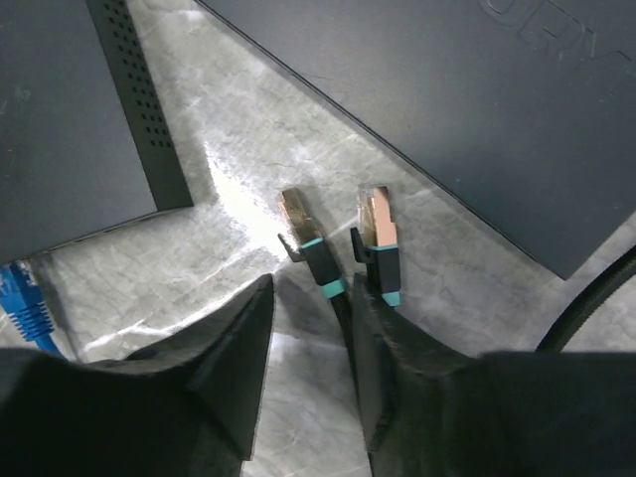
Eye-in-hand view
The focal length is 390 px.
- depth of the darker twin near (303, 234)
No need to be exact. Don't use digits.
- Six inches.
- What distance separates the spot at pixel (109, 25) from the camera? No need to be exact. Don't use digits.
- Five inches.
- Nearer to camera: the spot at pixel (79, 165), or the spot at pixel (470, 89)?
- The spot at pixel (470, 89).
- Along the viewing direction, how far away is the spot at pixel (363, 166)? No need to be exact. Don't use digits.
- Six inches.
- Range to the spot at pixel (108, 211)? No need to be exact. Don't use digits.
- Five inches.
